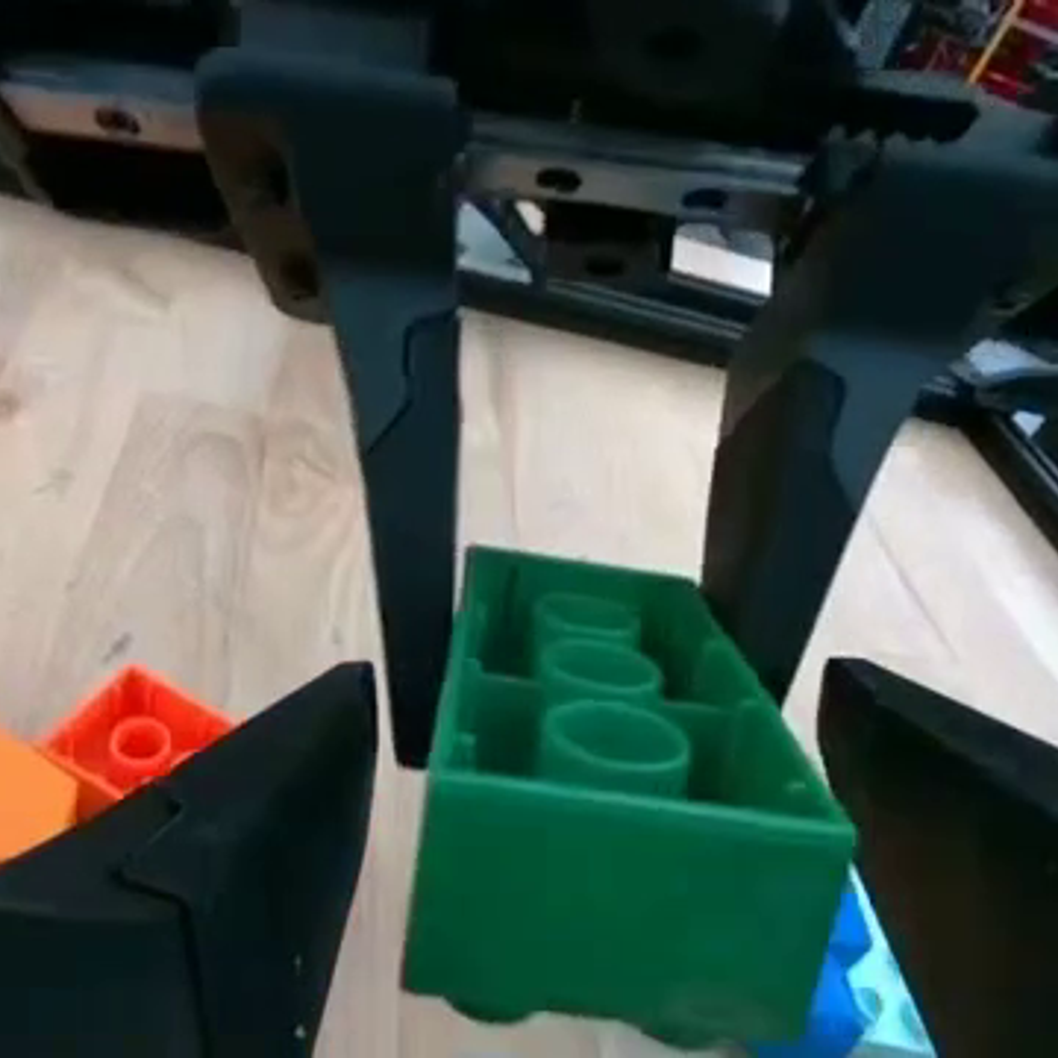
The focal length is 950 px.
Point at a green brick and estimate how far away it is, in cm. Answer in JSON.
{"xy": [627, 900], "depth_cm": 7.0}
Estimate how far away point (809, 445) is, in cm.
11.1
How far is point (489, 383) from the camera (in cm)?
43.0
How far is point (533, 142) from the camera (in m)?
0.124
